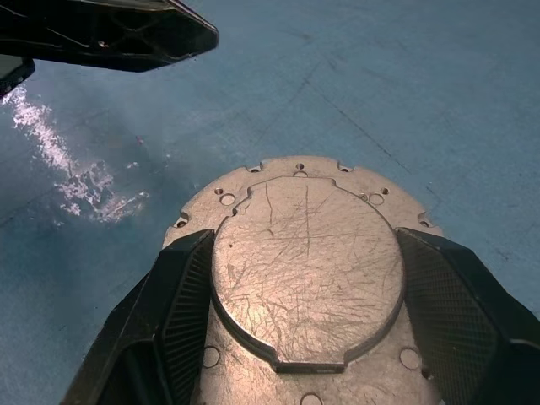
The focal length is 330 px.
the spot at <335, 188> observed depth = 4.3 inches
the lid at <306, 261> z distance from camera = 3.7 inches
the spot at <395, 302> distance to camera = 3.4 inches
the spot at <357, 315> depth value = 3.3 inches
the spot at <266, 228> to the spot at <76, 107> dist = 6.9 inches
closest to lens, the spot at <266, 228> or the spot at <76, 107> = The spot at <266, 228>
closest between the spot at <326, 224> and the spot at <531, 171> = The spot at <326, 224>
